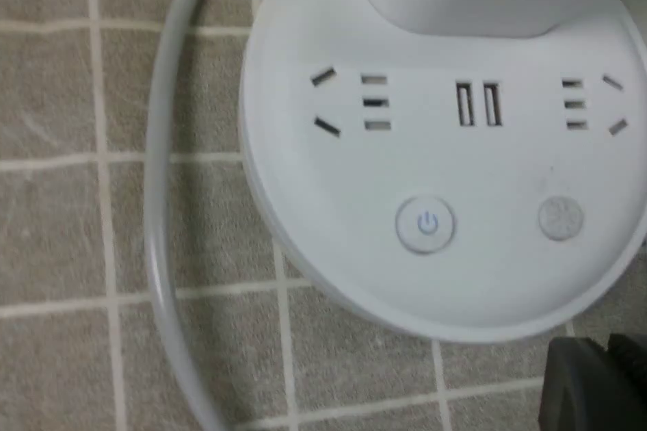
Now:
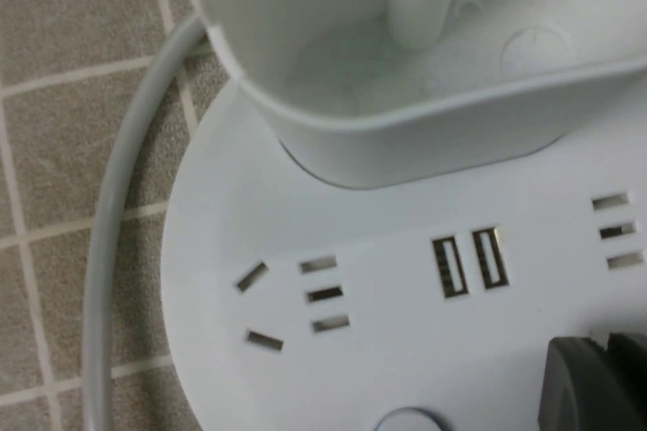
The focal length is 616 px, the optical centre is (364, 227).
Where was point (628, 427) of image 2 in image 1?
on the gripper
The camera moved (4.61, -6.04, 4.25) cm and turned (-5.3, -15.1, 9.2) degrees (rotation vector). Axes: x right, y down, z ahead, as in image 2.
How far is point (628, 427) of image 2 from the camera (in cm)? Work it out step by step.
In image 1: it moves with the camera, so can't triangulate
Depth by eye ≈ 8.8 cm
